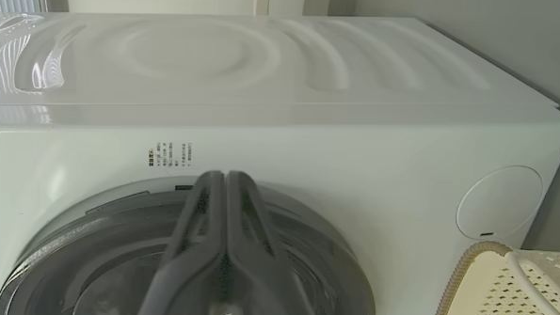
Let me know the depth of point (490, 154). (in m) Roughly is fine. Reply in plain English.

From the viewpoint of this photo, point (490, 154) is 0.53 m away.

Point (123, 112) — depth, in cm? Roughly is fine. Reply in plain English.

The distance from the camera to point (123, 112) is 46 cm.

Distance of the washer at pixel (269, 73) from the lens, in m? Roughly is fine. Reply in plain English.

From where the picture was taken, the washer at pixel (269, 73) is about 0.56 m away.

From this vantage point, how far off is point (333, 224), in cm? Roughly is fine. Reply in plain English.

From where the picture was taken, point (333, 224) is about 55 cm away.

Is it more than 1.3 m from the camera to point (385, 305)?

No.

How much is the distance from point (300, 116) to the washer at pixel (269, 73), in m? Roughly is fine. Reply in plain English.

A straight line from point (300, 116) to the washer at pixel (269, 73) would be 0.10 m long.

